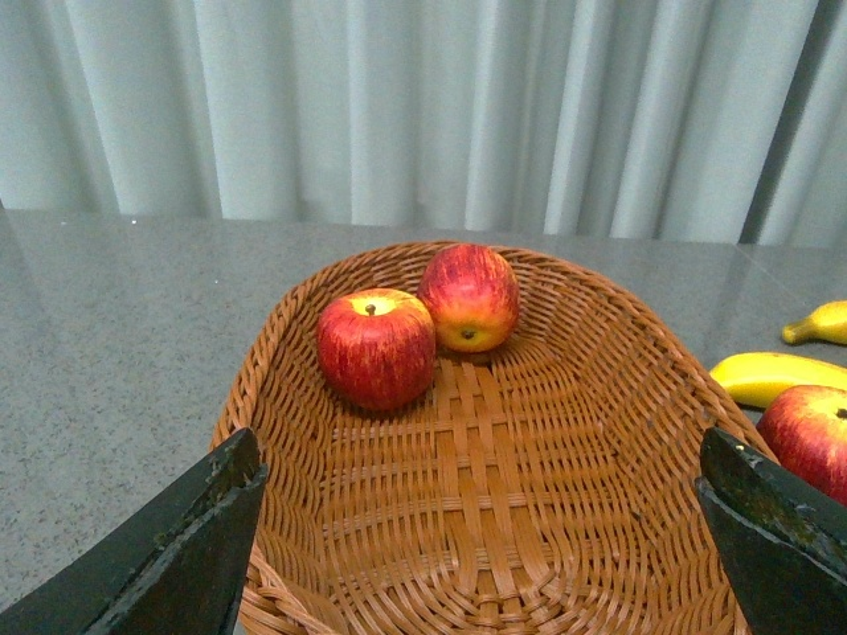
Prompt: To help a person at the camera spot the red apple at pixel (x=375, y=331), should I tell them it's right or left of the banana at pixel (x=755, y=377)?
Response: left

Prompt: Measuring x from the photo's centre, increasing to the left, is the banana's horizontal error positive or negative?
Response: negative

